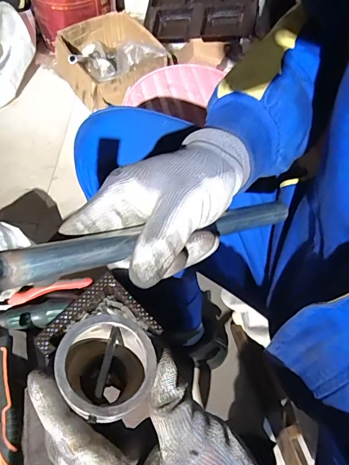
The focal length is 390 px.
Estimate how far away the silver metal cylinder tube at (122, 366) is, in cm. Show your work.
Endpoints: (105, 313), (105, 423)
Physical size: about 5.7 cm
Apparent size = 423 - 313 = 110 px
Distance from the camera = focal length * physical size / apparent size = 390 * 5.7 / 110 = 20.2 cm
